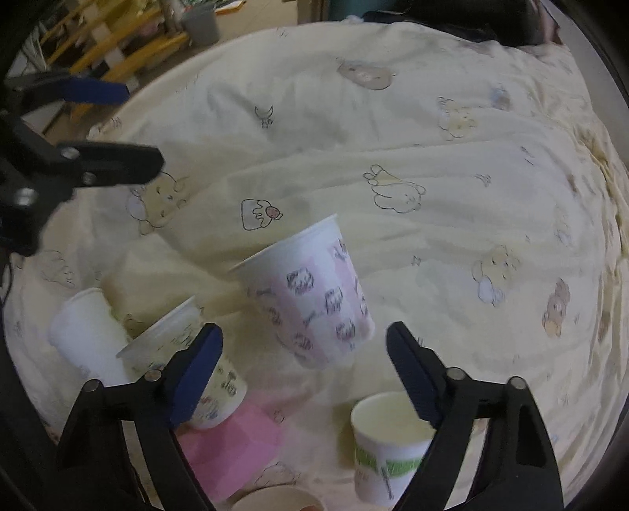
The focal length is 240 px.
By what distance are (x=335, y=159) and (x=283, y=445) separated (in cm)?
23.4

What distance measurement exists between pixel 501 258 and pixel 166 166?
30.8 centimetres

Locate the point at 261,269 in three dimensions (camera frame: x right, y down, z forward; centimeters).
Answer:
(-2.0, 0.4, 11.0)

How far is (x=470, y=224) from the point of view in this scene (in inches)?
6.98

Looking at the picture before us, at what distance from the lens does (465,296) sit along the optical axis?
0.170 m

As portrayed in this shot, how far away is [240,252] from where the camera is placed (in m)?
0.178

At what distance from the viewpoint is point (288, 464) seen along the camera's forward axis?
15.1 centimetres

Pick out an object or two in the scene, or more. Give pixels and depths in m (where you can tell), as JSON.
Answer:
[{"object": "pink cup", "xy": [231, 447], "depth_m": 0.111}, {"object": "green-and-white cup", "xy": [387, 444], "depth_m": 0.102}, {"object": "plain white cup", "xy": [84, 334]}, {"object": "cream cartoon-print bedspread", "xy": [392, 137], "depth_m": 0.179}, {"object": "patterned cup", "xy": [184, 341]}]

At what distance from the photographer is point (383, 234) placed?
0.584ft

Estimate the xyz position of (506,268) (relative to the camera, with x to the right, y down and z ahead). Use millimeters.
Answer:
(191, 6, 170)

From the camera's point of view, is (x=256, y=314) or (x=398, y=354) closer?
(x=398, y=354)

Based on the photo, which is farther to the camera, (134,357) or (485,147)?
(485,147)

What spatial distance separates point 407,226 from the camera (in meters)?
0.179

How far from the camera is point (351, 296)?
123 millimetres

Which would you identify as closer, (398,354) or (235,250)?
(398,354)

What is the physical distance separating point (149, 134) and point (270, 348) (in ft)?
0.665

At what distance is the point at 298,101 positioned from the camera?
0.542 ft

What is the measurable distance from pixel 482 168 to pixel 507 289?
122mm
